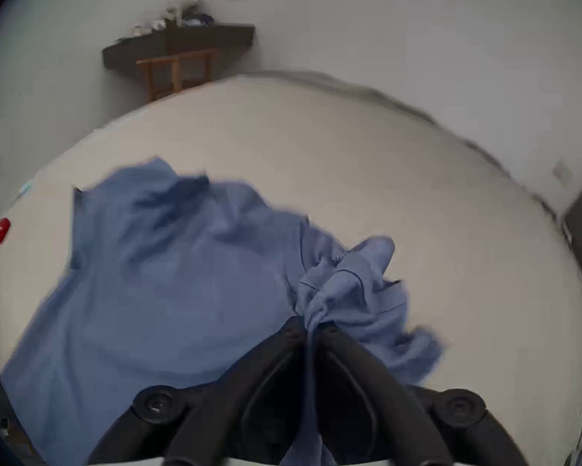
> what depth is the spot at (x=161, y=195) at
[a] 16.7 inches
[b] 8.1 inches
b
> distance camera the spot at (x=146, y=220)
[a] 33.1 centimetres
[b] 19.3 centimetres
b
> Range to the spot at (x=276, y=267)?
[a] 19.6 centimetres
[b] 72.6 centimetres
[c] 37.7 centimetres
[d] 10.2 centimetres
a
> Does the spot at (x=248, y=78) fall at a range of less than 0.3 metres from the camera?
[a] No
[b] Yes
a
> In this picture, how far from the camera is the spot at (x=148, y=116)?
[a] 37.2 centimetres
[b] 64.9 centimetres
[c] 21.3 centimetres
a
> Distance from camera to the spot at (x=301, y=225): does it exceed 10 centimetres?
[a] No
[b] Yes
b
